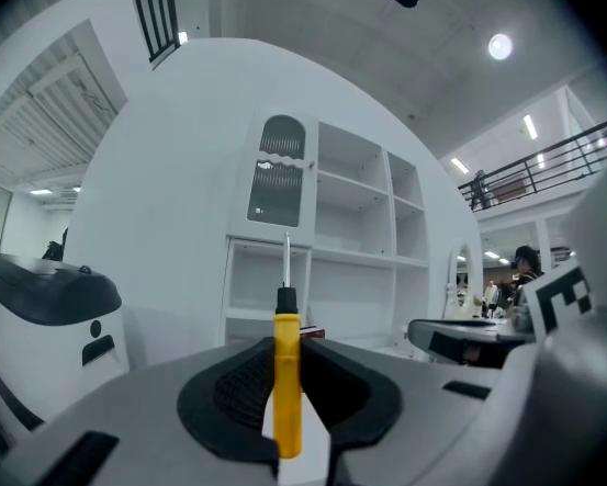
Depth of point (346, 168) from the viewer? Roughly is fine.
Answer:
approx. 1049 mm
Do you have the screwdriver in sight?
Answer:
yes
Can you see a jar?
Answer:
no
